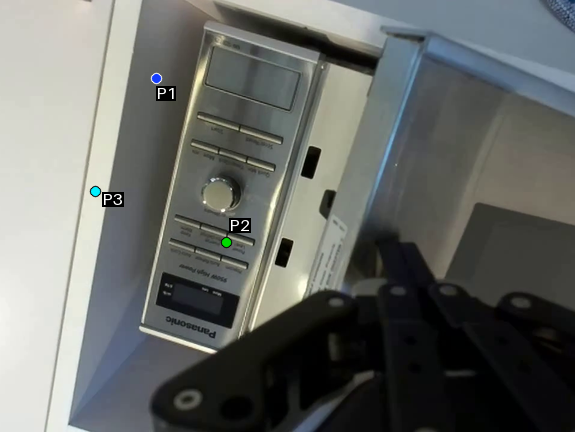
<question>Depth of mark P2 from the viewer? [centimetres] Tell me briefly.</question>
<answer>Depth: 35.1 cm.</answer>
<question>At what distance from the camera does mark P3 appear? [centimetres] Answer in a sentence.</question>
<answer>I'd say 33.5 cm.</answer>
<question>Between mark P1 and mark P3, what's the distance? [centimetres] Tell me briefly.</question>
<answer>9.8 cm</answer>
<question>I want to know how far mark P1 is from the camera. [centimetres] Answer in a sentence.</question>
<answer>I'd say 34.9 cm.</answer>
